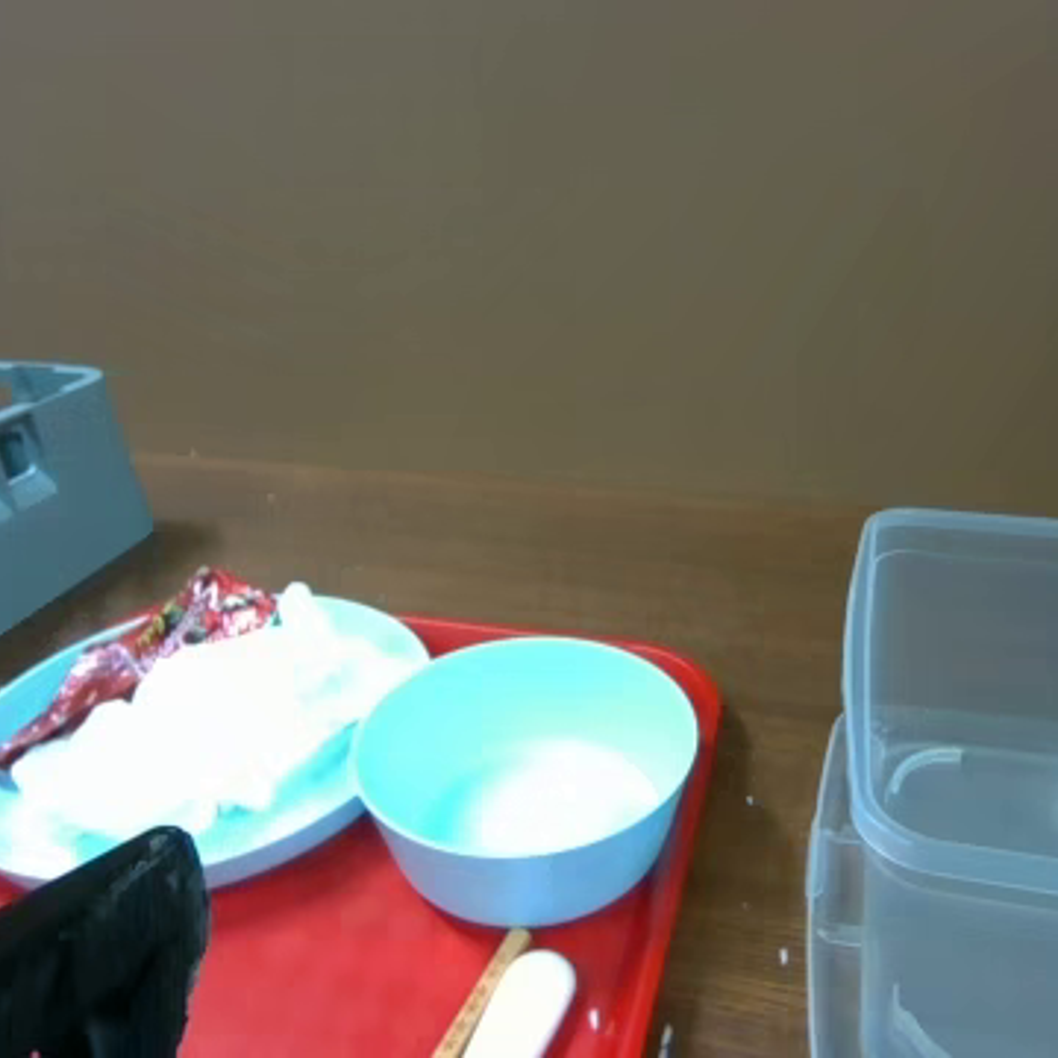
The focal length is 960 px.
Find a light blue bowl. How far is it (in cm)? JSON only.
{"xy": [524, 753], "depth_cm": 38.5}
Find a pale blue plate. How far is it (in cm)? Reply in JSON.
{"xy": [7, 836], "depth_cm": 34.3}
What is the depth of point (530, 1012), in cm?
27.9
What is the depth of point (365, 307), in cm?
63.4
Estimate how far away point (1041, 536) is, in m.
0.354
